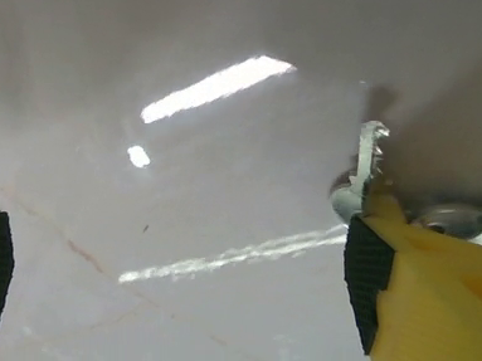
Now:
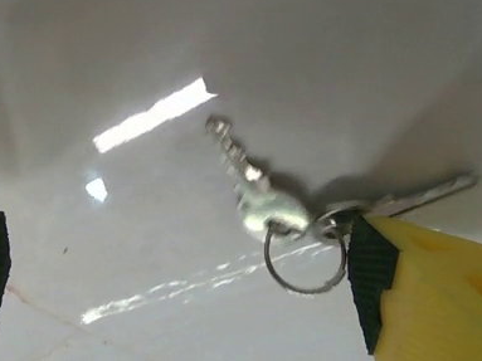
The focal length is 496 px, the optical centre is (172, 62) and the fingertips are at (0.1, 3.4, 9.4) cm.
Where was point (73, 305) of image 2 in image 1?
[141, 275]
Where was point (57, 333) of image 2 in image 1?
[127, 302]
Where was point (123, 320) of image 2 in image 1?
[189, 291]
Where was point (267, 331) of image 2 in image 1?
[327, 313]
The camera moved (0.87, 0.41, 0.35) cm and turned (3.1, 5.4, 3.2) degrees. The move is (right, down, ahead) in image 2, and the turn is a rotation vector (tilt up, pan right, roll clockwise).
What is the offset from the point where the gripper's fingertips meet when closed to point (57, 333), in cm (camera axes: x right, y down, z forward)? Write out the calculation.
Same point in image 1: (127, 302)
Lens distortion: small
With the camera's turn undone = (127, 302) rotated by (-3.1, -5.4, -3.2) degrees = (92, 343)
Parallax in x = 92 - 57 = 35 px
Pixels from centre = 92 - 172 = -80 px
Depth = (focal length · move right - pixels from centre · move ahead) / parallax = (496 · 0.87 - (-80) · 0.35) / 35 = (431.52 - (-28)) / 35 = 459.52 / 35 = 13.1 cm
Right of the camera = (x - centre x) · depth / focal length = (57 - 172) · 13.1 / 496 = -3.0 cm
Down from the camera = (y - centre y) · depth / focal length = (333 - 62) · 13.1 / 496 = 7.2 cm
From the fingertips = (right, down, depth) - fingertips = (-3.0, 7.2, 13.1) - (0.1, 3.4, 9.4) = (-3.1, 3.8, 3.7) cm
Would the fingertips close on that exact spot? no
